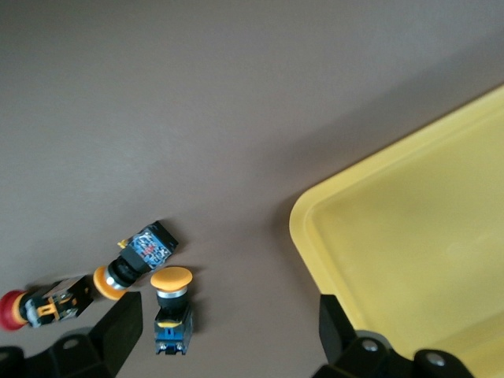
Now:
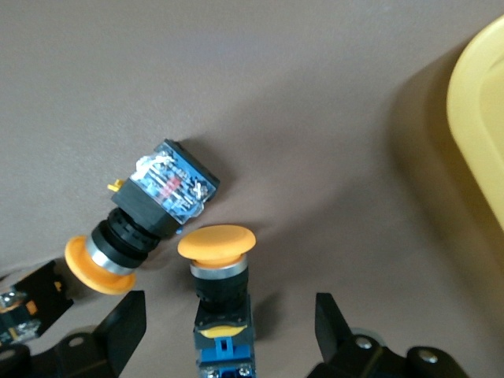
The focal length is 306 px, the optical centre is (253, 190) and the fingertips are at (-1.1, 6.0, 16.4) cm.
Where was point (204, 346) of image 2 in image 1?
[159, 331]
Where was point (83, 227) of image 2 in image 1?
[102, 259]
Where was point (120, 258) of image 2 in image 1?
[121, 282]
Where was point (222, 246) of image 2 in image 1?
[172, 282]
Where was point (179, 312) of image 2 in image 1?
[151, 311]
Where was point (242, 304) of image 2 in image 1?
[181, 312]
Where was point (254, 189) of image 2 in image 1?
[198, 248]
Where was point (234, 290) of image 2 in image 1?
[178, 304]
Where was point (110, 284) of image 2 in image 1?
[114, 294]
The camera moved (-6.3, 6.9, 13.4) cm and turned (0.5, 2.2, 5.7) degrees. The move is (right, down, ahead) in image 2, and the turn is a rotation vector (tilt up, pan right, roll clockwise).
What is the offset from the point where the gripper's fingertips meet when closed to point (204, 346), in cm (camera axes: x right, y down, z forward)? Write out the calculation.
In image 1: (159, 331)
Lens distortion: too large to triangulate
Depth ≈ 14.9 cm
Right of the camera = (x - centre x) * depth / focal length = (204 - 253) * 14.9 / 306 = -2.4 cm
Down from the camera = (y - centre y) * depth / focal length = (346 - 190) * 14.9 / 306 = 7.6 cm
From the fingertips = (right, down, depth) - fingertips = (-2.4, 7.6, 14.9) - (-1.1, 6.0, 16.4) = (-1.3, 1.6, -1.5) cm
Between the fingers? maybe
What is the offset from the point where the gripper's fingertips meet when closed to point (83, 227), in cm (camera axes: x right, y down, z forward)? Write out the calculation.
In image 1: (102, 259)
Lens distortion: small
With the camera's turn undone = (102, 259) rotated by (-0.5, -2.2, -5.7) degrees = (95, 279)
Disparity in y = 279 - 227 = 52 px
Pixels from centre = 279 - 190 = 89 px
Depth = (focal length * move down - pixels from centre * move ahead) / disparity = (306 * 6.9 - 89 * 13.4) / 52 = (2111.4 - 1192.6) / 52 = 918.8 / 52 = 17.7 cm
Right of the camera ≈ -10.0 cm
Down from the camera ≈ 2.2 cm
From the fingertips = (right, down, depth) - fingertips = (-10.0, 2.2, 17.7) - (-1.1, 6.0, 16.4) = (-8.9, -3.8, 1.3) cm
Between the fingers? no
